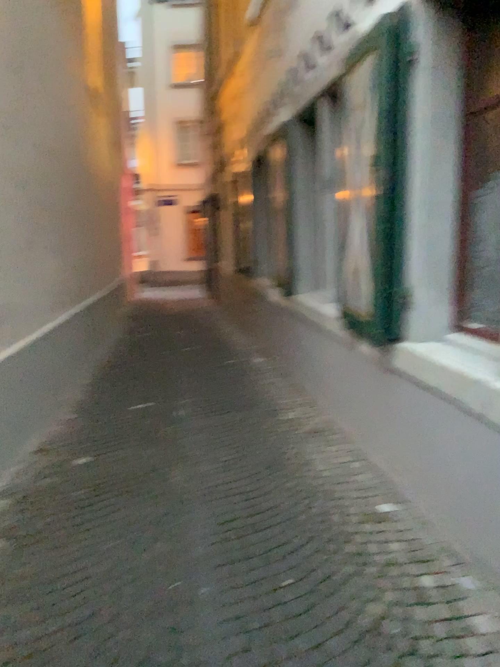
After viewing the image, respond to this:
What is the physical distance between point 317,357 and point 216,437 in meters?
0.92

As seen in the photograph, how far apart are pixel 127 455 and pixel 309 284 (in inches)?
70.2

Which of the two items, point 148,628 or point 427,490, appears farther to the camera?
point 427,490

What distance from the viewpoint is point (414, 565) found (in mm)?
2215

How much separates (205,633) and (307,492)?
3.70 feet

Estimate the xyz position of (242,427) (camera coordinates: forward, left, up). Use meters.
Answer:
(4.08, 0.05, -0.75)

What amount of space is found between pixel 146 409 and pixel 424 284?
2726 mm

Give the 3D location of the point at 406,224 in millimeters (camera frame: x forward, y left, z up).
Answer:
(2572, -733, 475)

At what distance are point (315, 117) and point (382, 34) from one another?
1.47m

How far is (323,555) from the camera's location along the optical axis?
2.34 meters

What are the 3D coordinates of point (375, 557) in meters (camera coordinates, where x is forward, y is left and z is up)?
(2.29, -0.52, -0.96)

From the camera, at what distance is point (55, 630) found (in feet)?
6.22

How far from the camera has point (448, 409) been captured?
2.12 meters

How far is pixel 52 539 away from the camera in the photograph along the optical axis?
8.17 ft

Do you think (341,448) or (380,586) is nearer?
(380,586)

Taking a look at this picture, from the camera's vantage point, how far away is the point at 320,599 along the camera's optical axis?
81.0 inches

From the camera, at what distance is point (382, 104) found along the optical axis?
2.50 meters

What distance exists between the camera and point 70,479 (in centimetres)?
315

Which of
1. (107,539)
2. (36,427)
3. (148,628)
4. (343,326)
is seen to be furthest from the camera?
(36,427)

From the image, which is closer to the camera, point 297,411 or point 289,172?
point 297,411

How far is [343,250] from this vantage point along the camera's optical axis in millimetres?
2855

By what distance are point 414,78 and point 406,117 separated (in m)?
0.17

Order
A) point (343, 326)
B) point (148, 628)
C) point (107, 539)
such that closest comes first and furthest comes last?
point (148, 628) → point (107, 539) → point (343, 326)
